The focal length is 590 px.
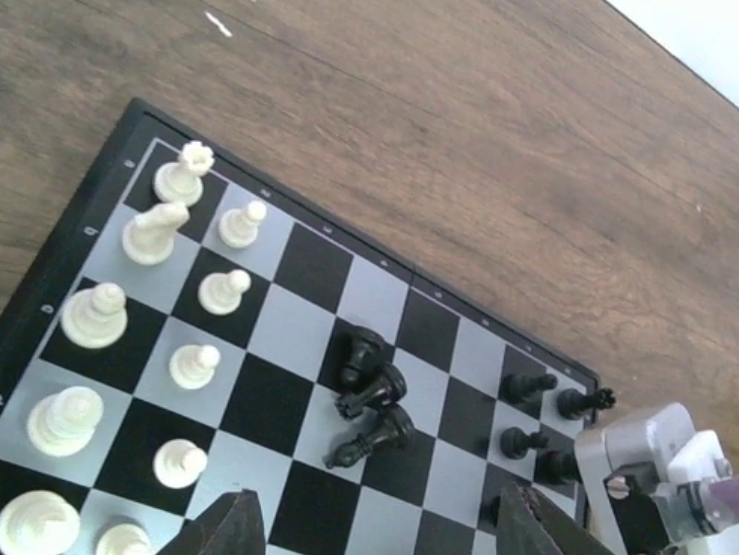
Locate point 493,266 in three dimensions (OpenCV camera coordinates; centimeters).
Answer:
(7.3, -0.6, 34.5)

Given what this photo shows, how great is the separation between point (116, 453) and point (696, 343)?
419 millimetres

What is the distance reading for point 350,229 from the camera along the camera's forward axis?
273 millimetres

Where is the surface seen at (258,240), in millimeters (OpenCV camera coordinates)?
(-46, -15, 246)

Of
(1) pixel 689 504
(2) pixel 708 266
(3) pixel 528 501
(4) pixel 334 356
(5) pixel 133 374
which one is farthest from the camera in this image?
(2) pixel 708 266

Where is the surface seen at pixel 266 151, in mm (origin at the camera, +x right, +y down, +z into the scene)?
(-49, -59, 283)

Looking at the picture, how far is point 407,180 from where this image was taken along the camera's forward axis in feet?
1.077

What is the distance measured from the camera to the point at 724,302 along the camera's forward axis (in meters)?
0.490

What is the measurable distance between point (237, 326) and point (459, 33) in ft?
0.884

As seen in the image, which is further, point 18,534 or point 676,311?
point 676,311

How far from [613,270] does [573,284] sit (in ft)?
0.163

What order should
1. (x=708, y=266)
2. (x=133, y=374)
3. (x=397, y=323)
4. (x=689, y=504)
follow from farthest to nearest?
1. (x=708, y=266)
2. (x=397, y=323)
3. (x=133, y=374)
4. (x=689, y=504)

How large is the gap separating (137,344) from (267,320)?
2.00 inches

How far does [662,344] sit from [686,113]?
10.36 inches

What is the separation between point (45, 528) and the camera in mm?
165

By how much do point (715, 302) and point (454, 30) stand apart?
30.6 cm

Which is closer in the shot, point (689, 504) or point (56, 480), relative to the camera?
point (689, 504)

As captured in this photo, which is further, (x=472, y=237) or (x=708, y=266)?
(x=708, y=266)

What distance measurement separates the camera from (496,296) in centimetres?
33.8

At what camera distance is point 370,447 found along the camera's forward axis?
0.232 meters

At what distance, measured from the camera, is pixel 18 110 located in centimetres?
22.6

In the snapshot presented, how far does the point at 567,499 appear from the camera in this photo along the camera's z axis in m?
0.296

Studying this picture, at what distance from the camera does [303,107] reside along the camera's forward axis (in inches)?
11.96
